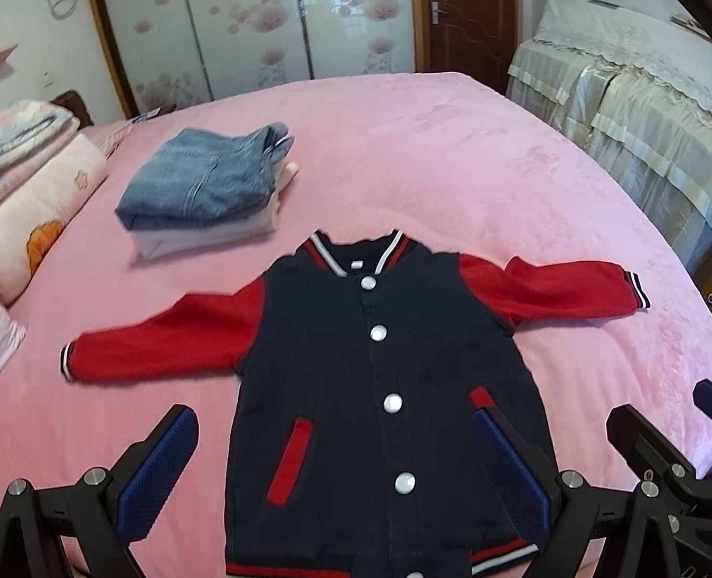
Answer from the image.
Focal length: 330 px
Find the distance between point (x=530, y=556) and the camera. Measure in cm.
18.1 cm
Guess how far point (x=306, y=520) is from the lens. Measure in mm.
218 mm
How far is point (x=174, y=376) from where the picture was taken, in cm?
32.2 cm
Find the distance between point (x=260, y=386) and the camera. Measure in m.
0.305 m
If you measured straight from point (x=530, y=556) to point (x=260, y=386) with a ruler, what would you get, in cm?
31.3 cm
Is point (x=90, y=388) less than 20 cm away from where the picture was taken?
Nope
